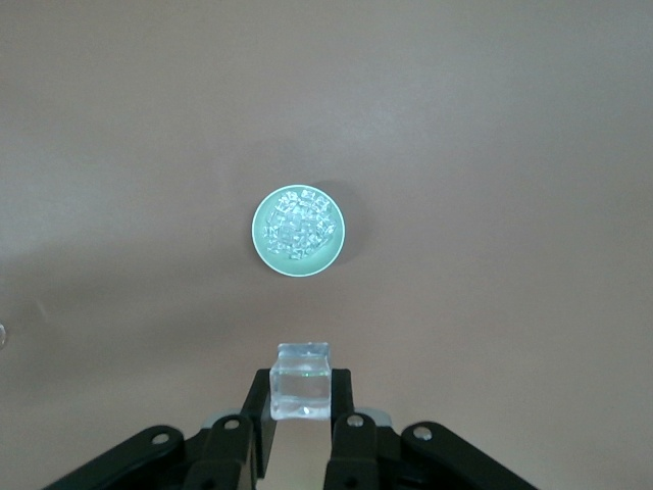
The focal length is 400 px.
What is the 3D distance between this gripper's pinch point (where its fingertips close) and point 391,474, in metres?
0.064

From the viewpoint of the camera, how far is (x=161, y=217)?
2.029 feet

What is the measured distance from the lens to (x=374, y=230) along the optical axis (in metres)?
0.622

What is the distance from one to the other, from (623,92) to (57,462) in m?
1.115

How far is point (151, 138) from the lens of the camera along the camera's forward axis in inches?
23.47

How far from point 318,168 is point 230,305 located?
0.263 m

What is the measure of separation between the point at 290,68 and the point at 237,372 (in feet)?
1.610

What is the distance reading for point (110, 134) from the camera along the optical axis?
0.594 m

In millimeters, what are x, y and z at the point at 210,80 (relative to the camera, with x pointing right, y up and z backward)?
(-175, 246, -581)

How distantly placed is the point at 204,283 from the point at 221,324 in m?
0.074

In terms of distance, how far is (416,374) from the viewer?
66.7cm

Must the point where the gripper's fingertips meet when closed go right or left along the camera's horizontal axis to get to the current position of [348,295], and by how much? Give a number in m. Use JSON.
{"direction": "right", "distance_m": 0.042}

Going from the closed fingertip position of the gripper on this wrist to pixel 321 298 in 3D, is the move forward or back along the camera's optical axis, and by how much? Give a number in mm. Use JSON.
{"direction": "forward", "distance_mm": 478}

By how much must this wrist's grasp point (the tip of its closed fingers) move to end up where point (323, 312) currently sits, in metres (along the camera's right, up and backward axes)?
(0.003, -0.048, -0.483)

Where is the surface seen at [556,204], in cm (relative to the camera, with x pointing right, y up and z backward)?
(35.8, 6.6, -61.6)

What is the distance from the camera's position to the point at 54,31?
0.567 metres

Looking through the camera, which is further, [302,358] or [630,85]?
[630,85]

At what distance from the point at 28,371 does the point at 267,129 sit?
22.61 inches

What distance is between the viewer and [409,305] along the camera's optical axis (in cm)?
64.5

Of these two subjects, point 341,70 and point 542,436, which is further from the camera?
point 542,436

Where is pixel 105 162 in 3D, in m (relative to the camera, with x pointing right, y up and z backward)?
(-0.343, 0.129, -0.602)

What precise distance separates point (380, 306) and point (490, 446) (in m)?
0.331

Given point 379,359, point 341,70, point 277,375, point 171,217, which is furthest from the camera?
point 379,359

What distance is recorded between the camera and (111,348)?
65.6 centimetres

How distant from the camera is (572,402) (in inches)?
26.74

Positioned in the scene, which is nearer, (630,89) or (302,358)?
(302,358)

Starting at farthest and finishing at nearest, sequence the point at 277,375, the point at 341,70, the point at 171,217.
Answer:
the point at 171,217, the point at 341,70, the point at 277,375
